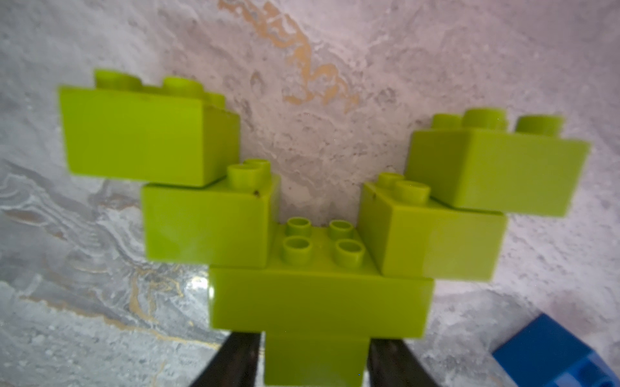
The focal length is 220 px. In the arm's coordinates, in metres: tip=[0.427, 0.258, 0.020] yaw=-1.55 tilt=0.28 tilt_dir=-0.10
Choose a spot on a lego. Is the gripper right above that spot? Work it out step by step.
Lego: pixel (318, 295)
Where the gripper would land: (311, 313)
Gap right in the image ≈ 0.001 m
Gap up in the image ≈ 0.029 m
Image right, in the arm's axes = (cos(yaw), sin(yaw)) = (cos(-1.55), sin(-1.55)) = (0.021, -1.000)
Image up, in the arm's axes = (-sin(yaw), cos(yaw)) = (1.000, 0.021)
Move = gap right × image right + gap up × image up = 0.001 × (0.021, -1.000) + 0.029 × (1.000, 0.021) = (0.029, 0.000) m
Target = tip + move = (0.427, 0.258) + (0.029, 0.000) = (0.456, 0.258) m
Distance to move = √(0.029² + 0.000²) = 0.029 m
Lined up (within 0.02 m)? 0.029 ≥ 0.02, so no
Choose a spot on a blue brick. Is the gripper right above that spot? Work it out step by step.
Blue brick: pixel (563, 355)
Where the gripper would land: (311, 313)
Gap right in the image ≈ 0.106 m
Gap up in the image ≈ -0.012 m
Image right, in the arm's axes = (cos(yaw), sin(yaw)) = (cos(-1.55), sin(-1.55)) = (0.021, -1.000)
Image up, in the arm's axes = (-sin(yaw), cos(yaw)) = (1.000, 0.021)
Move = gap right × image right + gap up × image up = 0.106 × (0.021, -1.000) + (-0.012) × (1.000, 0.021) = (-0.010, -0.106) m
Target = tip + move = (0.427, 0.258) + (-0.010, -0.106) = (0.417, 0.152) m
Distance to move = √((-0.010)² + (-0.106)²) = 0.106 m
Lined up (within 0.02 m)? 0.106 ≥ 0.02, so no
